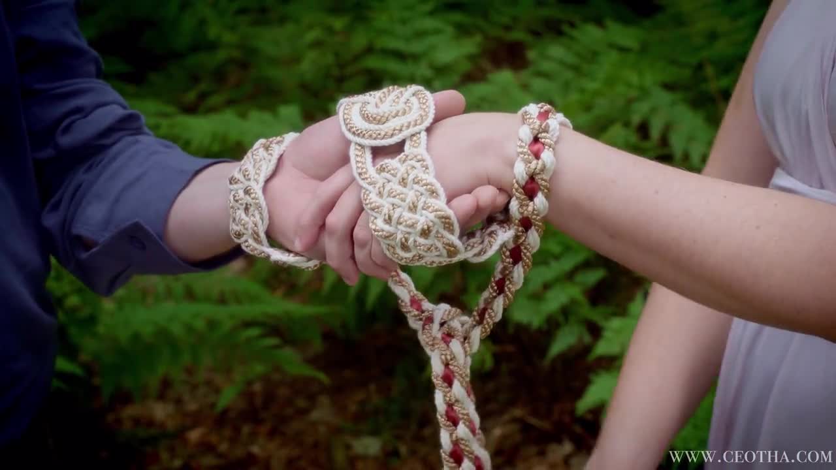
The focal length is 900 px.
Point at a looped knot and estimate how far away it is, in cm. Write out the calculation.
Position in the image: (409, 182)
Endpoints: (364, 94), (450, 262)
Apparent size = √((450 − 364)² + (262 − 94)²) = 189 px
Real size ≈ 11.5 cm
Distance from the camera = focal length × real size / apparent size = 900 × 11.5 / 189 = 54.8 cm
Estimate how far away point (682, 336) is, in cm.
64.4
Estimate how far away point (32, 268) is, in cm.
61.7
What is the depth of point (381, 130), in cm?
55.7
